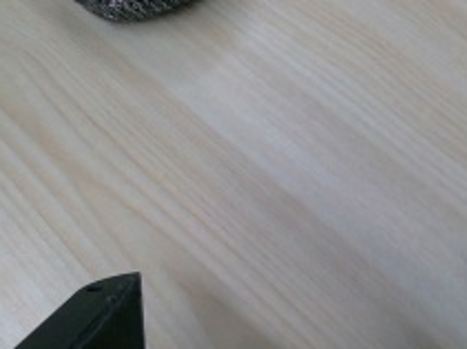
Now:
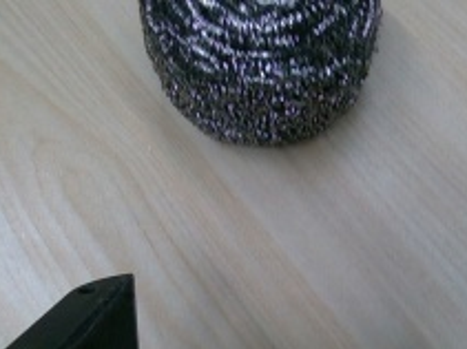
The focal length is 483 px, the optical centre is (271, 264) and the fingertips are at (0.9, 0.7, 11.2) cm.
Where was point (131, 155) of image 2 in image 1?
[37, 47]
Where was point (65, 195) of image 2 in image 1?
out of view
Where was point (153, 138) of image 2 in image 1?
[55, 30]
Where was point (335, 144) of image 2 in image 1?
[216, 9]
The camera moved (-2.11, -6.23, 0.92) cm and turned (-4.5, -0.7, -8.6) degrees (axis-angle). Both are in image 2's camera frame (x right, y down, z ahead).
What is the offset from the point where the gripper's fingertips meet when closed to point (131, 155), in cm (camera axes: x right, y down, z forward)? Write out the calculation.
In image 1: (37, 47)
Lens distortion: small
Corrected for the turn = (37, 47) rotated by (4.5, 0.7, 8.6) degrees = (74, -33)
Disparity in y = -33 - 155 = -188 px
Pixels from centre = -33 - 264 = -297 px
Depth = (focal length * move down - pixels from centre * move ahead) / disparity = (483 * (-6.23) - (-297) * 0.92) / (-188) = (-3009.09 - (-273.24)) / (-188) = -2735.85 / (-188) = 14.6 cm
Right of the camera = (x - centre x) * depth / focal length = (131 - 271) * 14.6 / 483 = -4.2 cm
Down from the camera = (y - centre y) * depth / focal length = (155 - 264) * 14.6 / 483 = -3.3 cm
From the fingertips = (right, down, depth) - fingertips = (-4.2, -3.3, 14.6) - (0.9, 0.7, 11.2) = (-5.1, -4.0, 3.4) cm
Is that point where the fingertips would close? no
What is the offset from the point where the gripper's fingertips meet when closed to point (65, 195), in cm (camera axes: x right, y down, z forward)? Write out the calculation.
In image 1: out of view, so can't triangulate
Depth: about 14.2 cm
Right of the camera = (x - centre x) * depth / focal length = (65 - 271) * 14.2 / 483 = -6.1 cm
Down from the camera = (y - centre y) * depth / focal length = (195 - 264) * 14.2 / 483 = -2.0 cm
From the fingertips = (right, down, depth) - fingertips = (-6.1, -2.0, 14.2) - (0.9, 0.7, 11.2) = (-7.0, -2.7, 3.0) cm
Is that point where the fingertips would close? no
